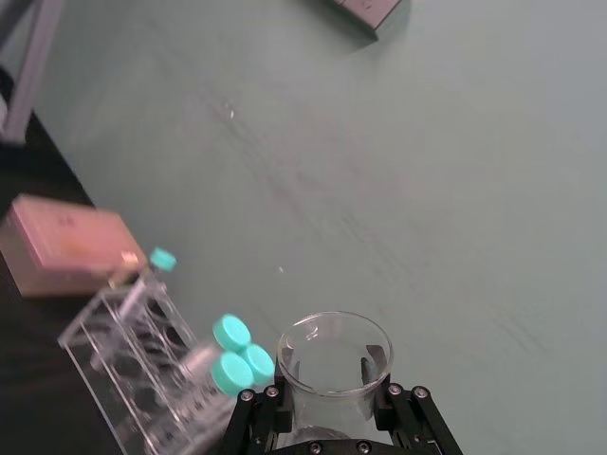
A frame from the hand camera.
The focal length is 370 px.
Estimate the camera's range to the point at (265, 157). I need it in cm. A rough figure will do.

78 centimetres.

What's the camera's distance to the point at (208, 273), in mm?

831 millimetres.

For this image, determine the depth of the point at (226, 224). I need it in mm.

815 millimetres.

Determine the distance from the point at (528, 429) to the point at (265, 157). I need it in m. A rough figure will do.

0.66 metres.

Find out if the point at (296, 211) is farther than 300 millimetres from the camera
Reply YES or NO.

YES.

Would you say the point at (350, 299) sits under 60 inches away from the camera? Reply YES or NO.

YES.

